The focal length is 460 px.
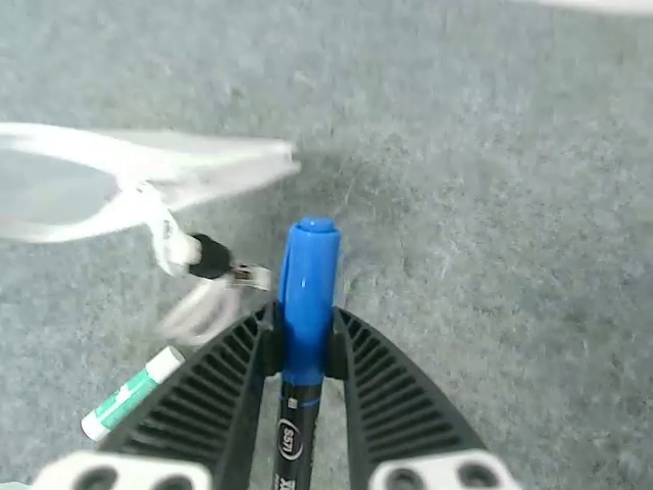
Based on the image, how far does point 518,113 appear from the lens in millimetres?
390

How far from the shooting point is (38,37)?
1.716 ft

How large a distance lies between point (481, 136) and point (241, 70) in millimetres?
240

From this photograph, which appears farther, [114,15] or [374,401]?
[114,15]

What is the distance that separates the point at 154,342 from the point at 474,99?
0.336 meters

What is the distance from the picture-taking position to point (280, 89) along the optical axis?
1.447 ft

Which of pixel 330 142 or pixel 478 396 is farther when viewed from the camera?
pixel 330 142

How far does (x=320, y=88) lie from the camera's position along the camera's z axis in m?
0.434

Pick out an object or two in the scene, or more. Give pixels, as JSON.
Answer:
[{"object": "glue stick", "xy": [134, 392]}]

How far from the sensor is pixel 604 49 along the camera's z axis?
0.393 meters

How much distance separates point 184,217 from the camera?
401mm

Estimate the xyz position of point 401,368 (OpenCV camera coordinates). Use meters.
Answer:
(0.015, 0.028, 0.107)

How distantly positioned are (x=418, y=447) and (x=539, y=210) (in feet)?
1.036

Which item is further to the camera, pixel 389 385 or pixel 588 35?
pixel 588 35

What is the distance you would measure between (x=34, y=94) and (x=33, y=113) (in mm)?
28

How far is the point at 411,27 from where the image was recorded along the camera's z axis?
1.418ft

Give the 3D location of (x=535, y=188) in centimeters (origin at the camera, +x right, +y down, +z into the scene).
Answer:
(15.8, -4.5, 36.5)

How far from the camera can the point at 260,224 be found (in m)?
0.390
